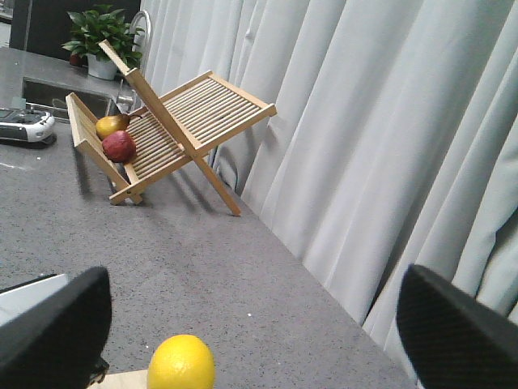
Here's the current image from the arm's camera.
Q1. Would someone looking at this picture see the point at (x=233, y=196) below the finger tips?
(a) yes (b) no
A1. b

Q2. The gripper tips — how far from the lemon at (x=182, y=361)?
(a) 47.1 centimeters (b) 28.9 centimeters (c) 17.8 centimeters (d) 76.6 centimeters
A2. b

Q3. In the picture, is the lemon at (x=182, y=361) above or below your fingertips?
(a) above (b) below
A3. b

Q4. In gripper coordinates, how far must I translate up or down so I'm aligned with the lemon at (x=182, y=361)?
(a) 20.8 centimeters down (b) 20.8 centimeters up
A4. a

